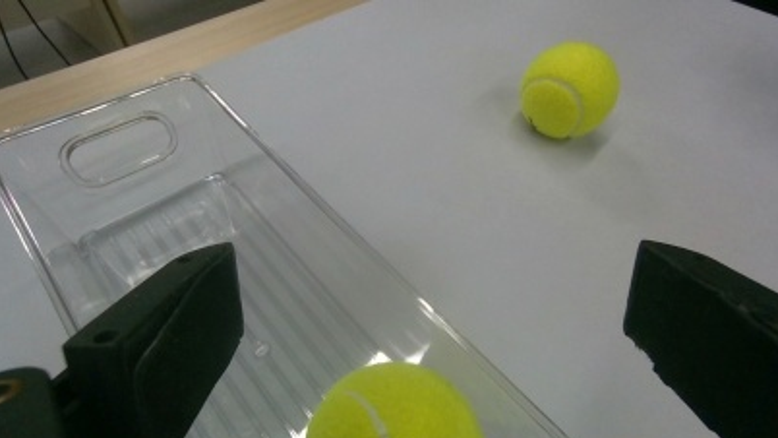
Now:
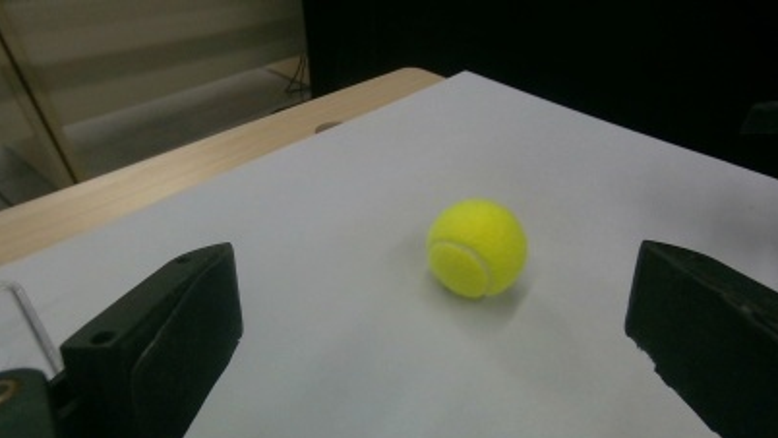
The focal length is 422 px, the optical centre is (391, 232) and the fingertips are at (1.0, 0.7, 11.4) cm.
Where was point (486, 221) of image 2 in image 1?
[585, 59]
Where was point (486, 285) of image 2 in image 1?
[576, 123]
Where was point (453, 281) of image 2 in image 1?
[544, 119]
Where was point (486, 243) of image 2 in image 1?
[583, 79]
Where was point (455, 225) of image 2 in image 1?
[555, 62]
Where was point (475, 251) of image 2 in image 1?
[571, 87]
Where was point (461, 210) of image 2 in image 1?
[561, 48]
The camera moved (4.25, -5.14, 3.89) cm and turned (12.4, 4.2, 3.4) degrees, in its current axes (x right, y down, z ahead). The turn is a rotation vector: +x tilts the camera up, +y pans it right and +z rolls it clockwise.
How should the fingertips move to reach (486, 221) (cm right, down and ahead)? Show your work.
In image 1: (585, 59)
Lens distortion: small
Corrected for the turn = (585, 59) rotated by (-12.4, -4.2, -3.4) degrees = (531, 153)
Parallax in y = 153 - 221 = -68 px
Pixels from centre = 153 - 232 = -79 px
Depth = (focal length * move down - pixels from centre * move ahead) / parallax = (422 * (-5.14) - (-79) * 3.89) / (-68) = (-2169.08 - (-307.31)) / (-68) = -1861.77 / (-68) = 27.4 cm
Right of the camera = (x - centre x) * depth / focal length = (486 - 391) * 27.4 / 422 = 6.2 cm
Down from the camera = (y - centre y) * depth / focal length = (221 - 232) * 27.4 / 422 = -0.7 cm
Offset = (right, down, depth) - fingertips = (6.2, -0.7, 27.4) - (1.0, 0.7, 11.4) = (5.2, -1.4, 16.0) cm
If I closed now, would that point be between the fingertips? no
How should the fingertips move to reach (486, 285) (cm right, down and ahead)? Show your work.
In image 1: (576, 123)
Lens distortion: small
Corrected for the turn = (576, 123) rotated by (-12.4, -4.2, -3.4) degrees = (531, 209)
Parallax in y = 209 - 285 = -76 px
Pixels from centre = 209 - 232 = -23 px
Depth = (focal length * move down - pixels from centre * move ahead) / parallax = (422 * (-5.14) - (-23) * 3.89) / (-76) = (-2169.08 - (-89.47)) / (-76) = -2079.61 / (-76) = 27.4 cm
Right of the camera = (x - centre x) * depth / focal length = (486 - 391) * 27.4 / 422 = 6.2 cm
Down from the camera = (y - centre y) * depth / focal length = (285 - 232) * 27.4 / 422 = 3.4 cm
Offset = (right, down, depth) - fingertips = (6.2, 3.4, 27.4) - (1.0, 0.7, 11.4) = (5.2, 2.7, 16.0) cm
If I closed now, would that point be between the fingertips? no
